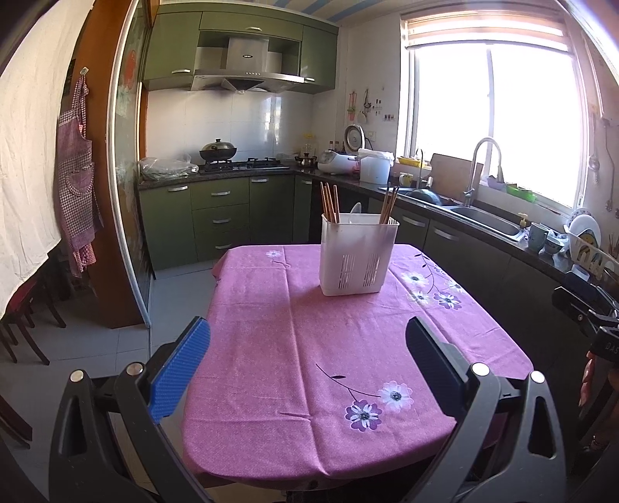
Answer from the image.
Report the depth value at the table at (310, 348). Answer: 34.9 cm
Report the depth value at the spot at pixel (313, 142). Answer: 235.4 cm
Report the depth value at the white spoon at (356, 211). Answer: 45.9 cm
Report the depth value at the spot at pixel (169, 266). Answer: 171.5 cm
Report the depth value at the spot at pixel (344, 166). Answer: 163.6 cm
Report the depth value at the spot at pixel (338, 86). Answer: 189.5 cm
